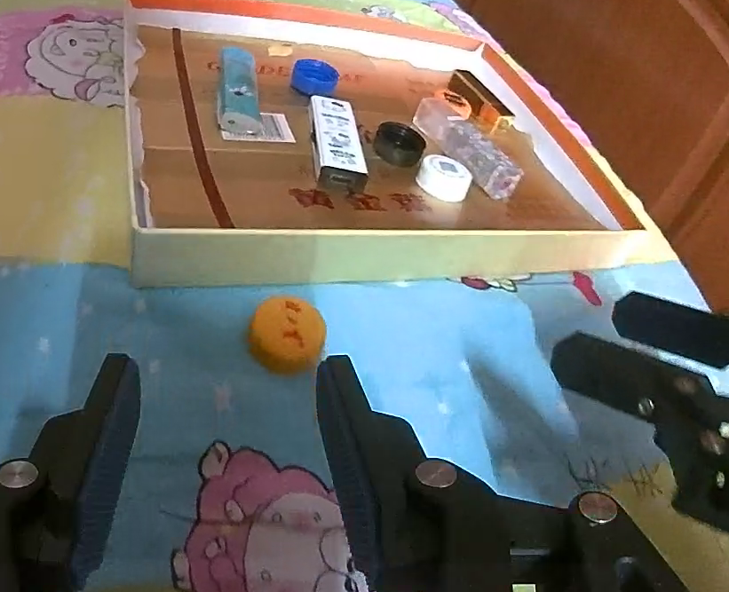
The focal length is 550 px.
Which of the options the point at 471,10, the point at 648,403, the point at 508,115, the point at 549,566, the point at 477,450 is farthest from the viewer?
the point at 471,10

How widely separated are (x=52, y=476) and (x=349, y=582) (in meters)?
0.122

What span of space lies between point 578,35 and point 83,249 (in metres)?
0.686

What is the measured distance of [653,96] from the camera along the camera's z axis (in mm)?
591

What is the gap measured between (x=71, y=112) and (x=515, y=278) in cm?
25.7

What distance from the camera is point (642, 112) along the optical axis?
611mm

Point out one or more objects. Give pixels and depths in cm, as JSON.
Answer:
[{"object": "blue cap", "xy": [312, 75], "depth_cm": 32.6}, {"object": "shallow cardboard tray", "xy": [366, 251], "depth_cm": 22.6}, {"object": "white cap", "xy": [445, 177], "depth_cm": 29.3}, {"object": "yellow-orange cap", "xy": [286, 333], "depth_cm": 20.2}, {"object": "teal tube", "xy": [237, 89], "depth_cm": 28.7}, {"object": "white Hello Kitty box", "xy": [338, 149], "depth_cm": 27.4}]

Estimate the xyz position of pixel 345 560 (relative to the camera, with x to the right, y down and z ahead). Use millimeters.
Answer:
(-2, 89, 170)

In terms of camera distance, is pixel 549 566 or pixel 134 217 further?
pixel 134 217

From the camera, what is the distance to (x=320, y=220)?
24.1 centimetres

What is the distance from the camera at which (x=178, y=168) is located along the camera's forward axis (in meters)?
0.243

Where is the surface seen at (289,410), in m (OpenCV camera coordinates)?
(-0.026, 0.042, 0.195)

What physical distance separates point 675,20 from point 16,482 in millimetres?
728

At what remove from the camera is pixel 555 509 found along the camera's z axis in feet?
0.279

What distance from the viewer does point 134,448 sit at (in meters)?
0.163

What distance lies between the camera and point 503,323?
265 mm

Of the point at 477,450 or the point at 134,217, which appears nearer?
the point at 134,217

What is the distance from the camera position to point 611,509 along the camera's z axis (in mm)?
79
